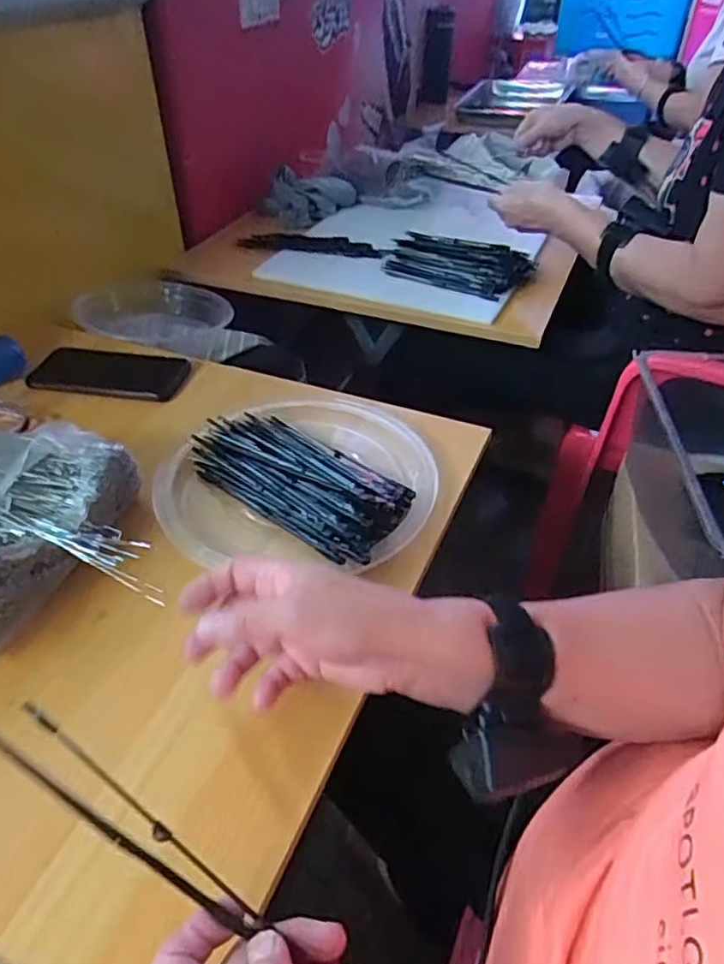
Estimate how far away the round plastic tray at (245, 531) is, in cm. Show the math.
Edge pixels: (153, 479), (439, 490)
Actual size across the view ≈ 24.7 cm
Size in pixels = √((439 − 153)² + (490 − 479)²) = 286 px
Focal length ≈ 650 px
Depth = focal length × actual size / size in pixels = 650 × 24.7 / 286 = 56.1 cm
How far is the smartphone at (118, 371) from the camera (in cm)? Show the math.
Edge pixels: (35, 367), (187, 381)
Actual size across the view ≈ 16.8 cm
Size in pixels = √((187 − 35)² + (381 − 367)²) = 153 px
Depth = focal length × actual size / size in pixels = 650 × 16.8 / 153 = 71.4 cm
